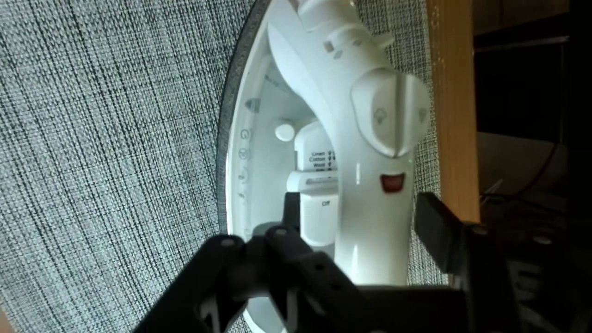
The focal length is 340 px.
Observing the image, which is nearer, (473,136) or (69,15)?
(69,15)

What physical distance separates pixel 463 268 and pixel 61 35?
0.749 feet

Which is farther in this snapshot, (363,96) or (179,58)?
(179,58)

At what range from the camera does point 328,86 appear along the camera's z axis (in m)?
0.143

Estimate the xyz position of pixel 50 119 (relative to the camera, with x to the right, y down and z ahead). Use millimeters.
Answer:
(-144, -29, 198)

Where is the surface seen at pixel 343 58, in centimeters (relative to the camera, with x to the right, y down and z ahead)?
(1.9, -4.6, 14.1)

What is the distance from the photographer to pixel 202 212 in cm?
23.7

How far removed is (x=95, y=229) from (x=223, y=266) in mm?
158

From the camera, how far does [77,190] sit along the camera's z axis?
8.27 inches

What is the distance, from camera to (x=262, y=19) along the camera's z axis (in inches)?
7.42

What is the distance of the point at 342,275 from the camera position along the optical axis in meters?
0.093

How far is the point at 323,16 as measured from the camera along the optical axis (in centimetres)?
15.8

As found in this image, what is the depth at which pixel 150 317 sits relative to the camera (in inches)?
3.31

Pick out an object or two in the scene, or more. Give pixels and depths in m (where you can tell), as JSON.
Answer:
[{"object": "spray button", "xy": [418, 116], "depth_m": 0.127}, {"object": "arched handle", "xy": [374, 236], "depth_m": 0.135}, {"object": "small red window", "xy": [393, 183]}, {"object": "steam button", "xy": [378, 116], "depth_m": 0.124}]

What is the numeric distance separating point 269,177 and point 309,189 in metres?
0.029

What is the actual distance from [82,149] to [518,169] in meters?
1.164

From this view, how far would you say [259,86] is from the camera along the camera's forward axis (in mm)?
191

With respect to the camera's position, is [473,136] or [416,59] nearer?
[416,59]
